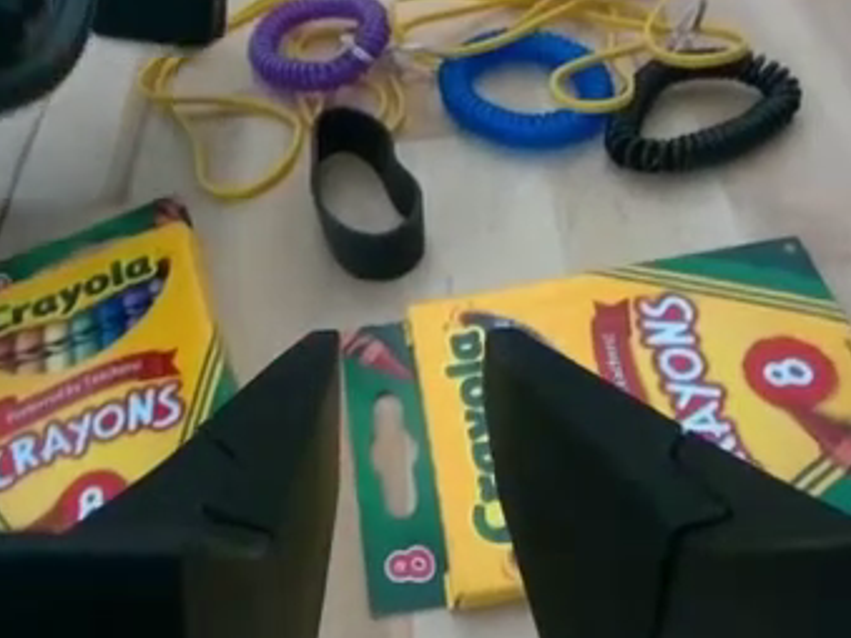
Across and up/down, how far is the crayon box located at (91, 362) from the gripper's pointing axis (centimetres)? Left by 7.5 cm, down by 5.2 cm
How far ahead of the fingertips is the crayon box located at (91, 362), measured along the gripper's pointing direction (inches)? Approximately 3.5 in
